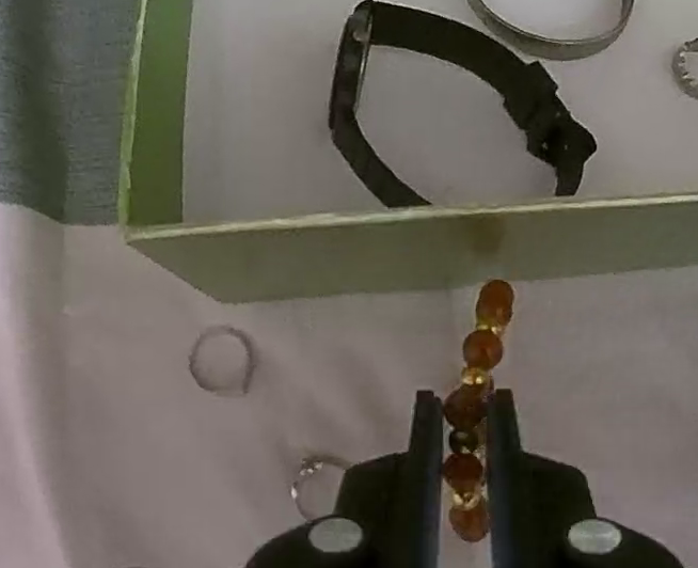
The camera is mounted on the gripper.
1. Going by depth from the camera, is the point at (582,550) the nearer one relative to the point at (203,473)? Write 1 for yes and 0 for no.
1
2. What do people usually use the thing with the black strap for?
Telling the time.
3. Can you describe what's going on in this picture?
A dark two-jawed gripper holds a piece of beaded jewelry in front of a shallow green-edged box with more accessories inside, while two rings lie on pale pinkish cloth.
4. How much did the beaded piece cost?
Can't tell from the photo.
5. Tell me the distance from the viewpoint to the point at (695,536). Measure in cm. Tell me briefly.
Roughly 16.0cm from the viewpoint.
